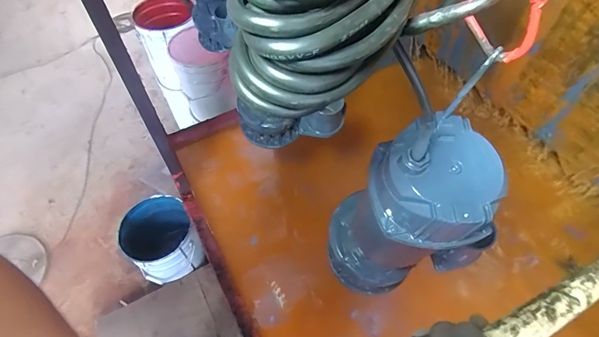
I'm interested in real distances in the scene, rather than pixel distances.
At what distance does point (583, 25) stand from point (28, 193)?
2.58 m

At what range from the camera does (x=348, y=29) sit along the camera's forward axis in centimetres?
14.5

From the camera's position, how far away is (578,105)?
1.00m

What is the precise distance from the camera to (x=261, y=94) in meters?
0.16

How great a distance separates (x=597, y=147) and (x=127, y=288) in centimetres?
181.0

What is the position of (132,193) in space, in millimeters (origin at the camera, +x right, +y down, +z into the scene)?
(-890, 135, 1893)

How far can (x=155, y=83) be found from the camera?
2399 millimetres

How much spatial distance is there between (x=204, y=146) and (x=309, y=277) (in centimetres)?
66.8

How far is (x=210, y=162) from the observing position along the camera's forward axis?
1.42 metres

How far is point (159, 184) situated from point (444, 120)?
1.77 m

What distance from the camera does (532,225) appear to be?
4.115 ft

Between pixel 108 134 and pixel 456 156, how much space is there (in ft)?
7.07

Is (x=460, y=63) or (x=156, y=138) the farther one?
(x=460, y=63)

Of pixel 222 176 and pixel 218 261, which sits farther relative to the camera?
pixel 222 176

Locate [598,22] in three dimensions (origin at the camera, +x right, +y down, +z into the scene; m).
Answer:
(0.727, -0.357, 0.866)

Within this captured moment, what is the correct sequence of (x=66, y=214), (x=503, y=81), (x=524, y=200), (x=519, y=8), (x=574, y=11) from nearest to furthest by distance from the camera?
(x=574, y=11) → (x=519, y=8) → (x=503, y=81) → (x=524, y=200) → (x=66, y=214)

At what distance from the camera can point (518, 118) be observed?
1241mm

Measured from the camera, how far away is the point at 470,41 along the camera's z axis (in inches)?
48.17

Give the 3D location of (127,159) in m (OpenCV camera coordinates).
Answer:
(-0.991, -0.053, 2.053)

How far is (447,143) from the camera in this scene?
1.185ft

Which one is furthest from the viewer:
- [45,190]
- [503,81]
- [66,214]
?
[45,190]

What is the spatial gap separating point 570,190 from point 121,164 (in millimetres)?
2152

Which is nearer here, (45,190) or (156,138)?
(156,138)
